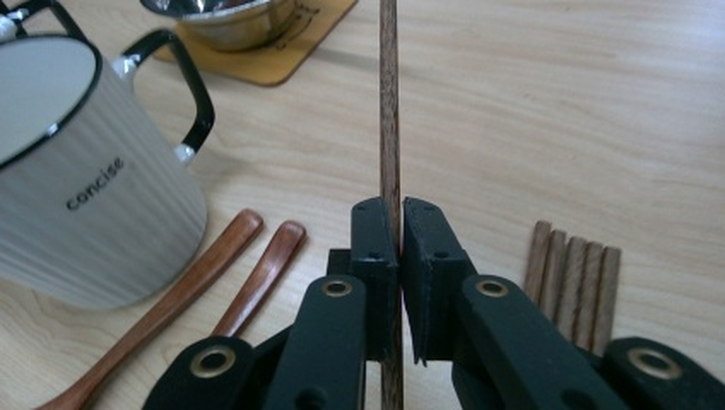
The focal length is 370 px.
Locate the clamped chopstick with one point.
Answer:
(390, 110)

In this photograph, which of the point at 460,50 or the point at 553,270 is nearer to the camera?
the point at 553,270

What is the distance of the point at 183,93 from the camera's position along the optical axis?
0.920 feet

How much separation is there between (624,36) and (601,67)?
4.1cm

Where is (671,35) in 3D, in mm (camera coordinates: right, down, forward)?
(217, -119, 257)

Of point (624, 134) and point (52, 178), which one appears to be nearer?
point (52, 178)

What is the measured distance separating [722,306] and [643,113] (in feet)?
0.387

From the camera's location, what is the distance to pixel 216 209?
214 millimetres

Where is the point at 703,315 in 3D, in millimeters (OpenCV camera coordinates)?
(145, 46, 155)

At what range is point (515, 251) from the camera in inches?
7.10

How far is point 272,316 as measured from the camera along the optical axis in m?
0.174

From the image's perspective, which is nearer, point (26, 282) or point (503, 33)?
point (26, 282)

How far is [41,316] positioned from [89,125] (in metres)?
0.125

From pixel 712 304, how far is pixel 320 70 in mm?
259

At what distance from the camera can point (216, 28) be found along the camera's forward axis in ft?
0.849

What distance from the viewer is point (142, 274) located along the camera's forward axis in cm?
17.0

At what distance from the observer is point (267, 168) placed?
0.227 meters

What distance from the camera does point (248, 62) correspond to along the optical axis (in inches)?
11.29
